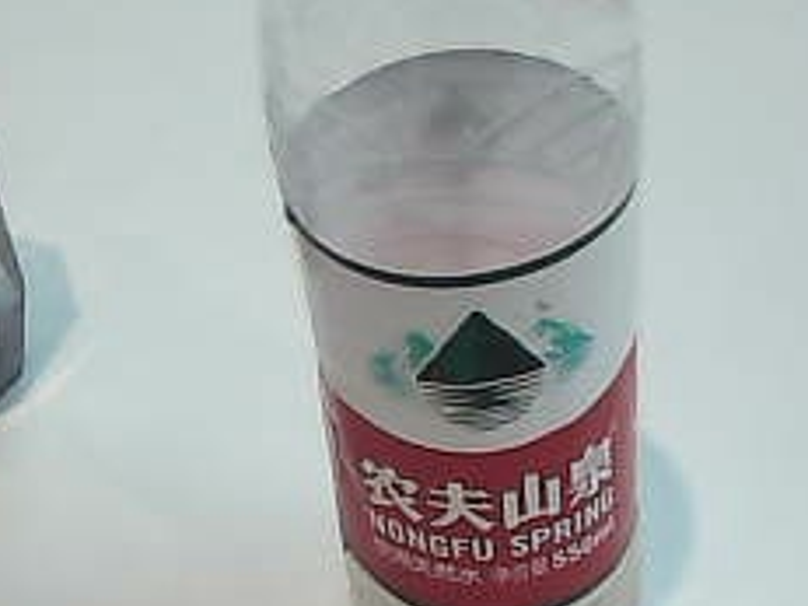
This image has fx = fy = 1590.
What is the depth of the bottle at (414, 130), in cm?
24.9
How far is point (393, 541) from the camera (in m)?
0.308
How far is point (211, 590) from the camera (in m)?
0.382
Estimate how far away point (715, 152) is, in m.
0.479
